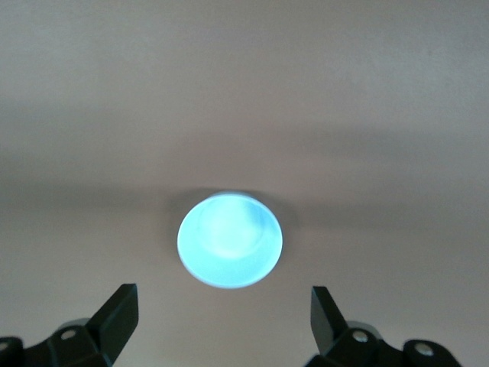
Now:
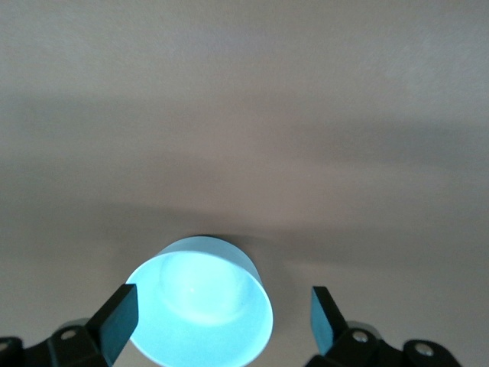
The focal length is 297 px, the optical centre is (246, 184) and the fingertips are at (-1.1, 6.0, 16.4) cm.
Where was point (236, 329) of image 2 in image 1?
[252, 259]
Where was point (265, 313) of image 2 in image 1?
[274, 241]
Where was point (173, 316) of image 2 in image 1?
[207, 252]
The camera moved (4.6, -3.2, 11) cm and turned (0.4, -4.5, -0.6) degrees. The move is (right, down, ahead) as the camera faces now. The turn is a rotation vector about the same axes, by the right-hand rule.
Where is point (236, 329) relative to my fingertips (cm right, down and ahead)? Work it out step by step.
Match in image 1: (252, 259)
Lens distortion: small
Without the rotation = (252, 259) rotated by (-0.4, 4.5, 0.6) degrees = (275, 262)
Disparity in y = 262 - 329 = -67 px
Pixels from centre = 262 - 184 = 78 px
Depth = (focal length * move down - pixels from centre * move ahead) / disparity = (297 * (-3.2) - 78 * 11) / (-67) = (-950.4 - 858) / (-67) = -1808.4 / (-67) = 27.0 cm
Right of the camera = (x - centre x) * depth / focal length = (236 - 246) * 27.0 / 297 = -0.9 cm
Down from the camera = (y - centre y) * depth / focal length = (329 - 184) * 27.0 / 297 = 13.2 cm
Offset = (right, down, depth) - fingertips = (-0.9, 13.2, 27.0) - (-1.1, 6.0, 16.4) = (0.2, 7.2, 10.6) cm
Between the fingers? no
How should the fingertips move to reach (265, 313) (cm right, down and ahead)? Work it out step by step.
Match in image 1: (274, 241)
Lens distortion: small
Without the rotation = (274, 241) rotated by (-0.4, 4.5, 0.6) degrees = (297, 244)
Disparity in y = 244 - 313 = -69 px
Pixels from centre = 244 - 184 = 60 px
Depth = (focal length * move down - pixels from centre * move ahead) / disparity = (297 * (-3.2) - 60 * 11) / (-69) = (-950.4 - 660) / (-69) = -1610.4 / (-69) = 23.3 cm
Right of the camera = (x - centre x) * depth / focal length = (265 - 246) * 23.3 / 297 = 1.5 cm
Down from the camera = (y - centre y) * depth / focal length = (313 - 184) * 23.3 / 297 = 10.1 cm
Offset = (right, down, depth) - fingertips = (1.5, 10.1, 23.3) - (-1.1, 6.0, 16.4) = (2.6, 4.1, 6.9) cm
Between the fingers? no
